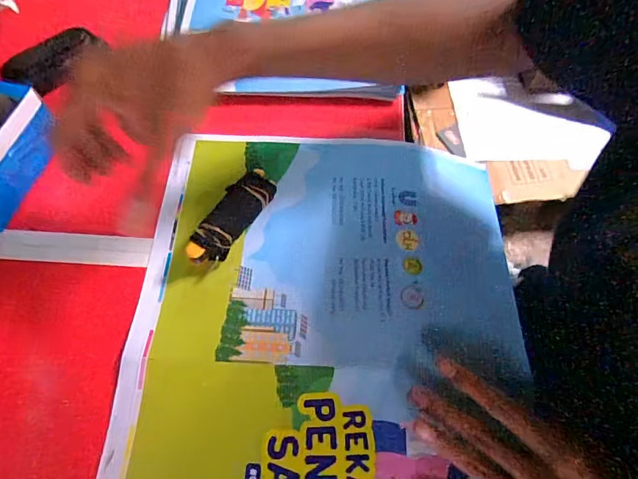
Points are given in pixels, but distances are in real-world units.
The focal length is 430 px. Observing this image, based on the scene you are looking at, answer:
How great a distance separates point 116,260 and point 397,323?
9.52 inches

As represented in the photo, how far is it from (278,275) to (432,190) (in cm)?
16.9

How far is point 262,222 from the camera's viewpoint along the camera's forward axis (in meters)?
0.39

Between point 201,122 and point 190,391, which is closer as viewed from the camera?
point 190,391

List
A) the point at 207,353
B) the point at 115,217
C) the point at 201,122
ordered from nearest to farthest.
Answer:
the point at 207,353 → the point at 115,217 → the point at 201,122

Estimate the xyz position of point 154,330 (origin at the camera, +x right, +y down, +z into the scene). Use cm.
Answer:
(-12.9, 7.2, 33.8)

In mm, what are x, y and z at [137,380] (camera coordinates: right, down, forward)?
(-134, 104, 321)

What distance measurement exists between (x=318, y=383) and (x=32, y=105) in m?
0.34

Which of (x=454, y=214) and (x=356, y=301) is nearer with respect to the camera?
(x=356, y=301)

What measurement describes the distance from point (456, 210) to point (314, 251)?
0.14m

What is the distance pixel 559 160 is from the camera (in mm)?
1188

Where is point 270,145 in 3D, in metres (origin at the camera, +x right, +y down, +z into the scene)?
(-0.048, -0.092, 0.427)

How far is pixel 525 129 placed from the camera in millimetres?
1191

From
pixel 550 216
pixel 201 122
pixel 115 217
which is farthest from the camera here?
pixel 550 216

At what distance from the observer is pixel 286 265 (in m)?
0.37

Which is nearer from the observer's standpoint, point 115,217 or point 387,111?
point 115,217

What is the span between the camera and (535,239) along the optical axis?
123.7 cm

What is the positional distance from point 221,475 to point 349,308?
0.492 ft

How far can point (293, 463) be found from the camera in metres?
0.30

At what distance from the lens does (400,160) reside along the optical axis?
1.378 feet

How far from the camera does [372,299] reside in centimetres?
35.4

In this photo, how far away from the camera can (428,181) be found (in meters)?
0.41

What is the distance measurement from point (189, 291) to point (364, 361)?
15.3cm
